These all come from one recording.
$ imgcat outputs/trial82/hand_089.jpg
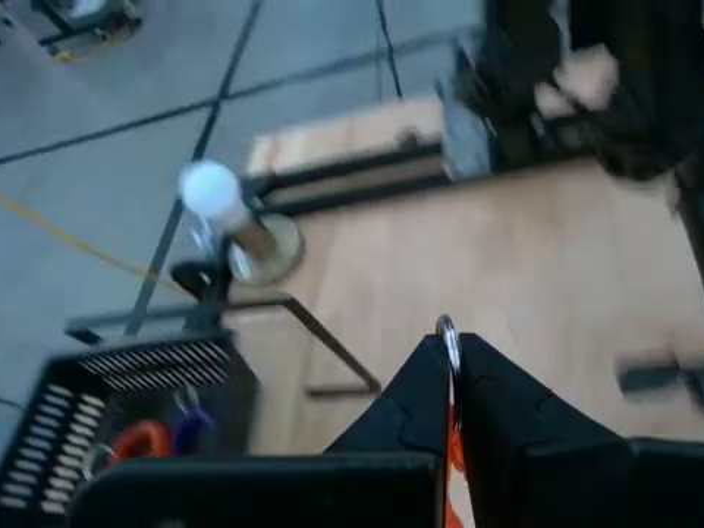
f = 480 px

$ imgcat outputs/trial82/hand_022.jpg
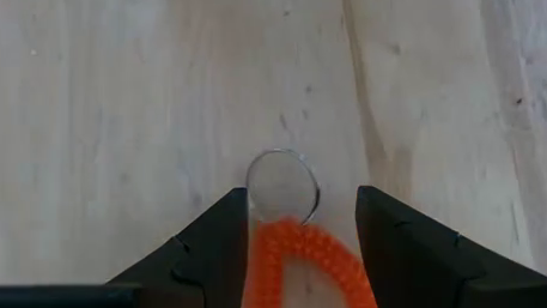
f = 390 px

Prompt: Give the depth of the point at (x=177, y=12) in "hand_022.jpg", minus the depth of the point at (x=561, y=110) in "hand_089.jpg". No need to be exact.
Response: -0.4 m

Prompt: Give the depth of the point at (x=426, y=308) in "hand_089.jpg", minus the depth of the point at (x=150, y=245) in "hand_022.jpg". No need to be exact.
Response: 0.4 m

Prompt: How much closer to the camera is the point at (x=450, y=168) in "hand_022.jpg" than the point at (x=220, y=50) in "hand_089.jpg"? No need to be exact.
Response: 2.9 m

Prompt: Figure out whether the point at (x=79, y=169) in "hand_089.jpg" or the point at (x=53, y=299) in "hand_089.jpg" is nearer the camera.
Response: the point at (x=53, y=299) in "hand_089.jpg"

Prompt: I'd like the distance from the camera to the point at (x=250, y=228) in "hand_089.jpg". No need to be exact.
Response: 0.5 m

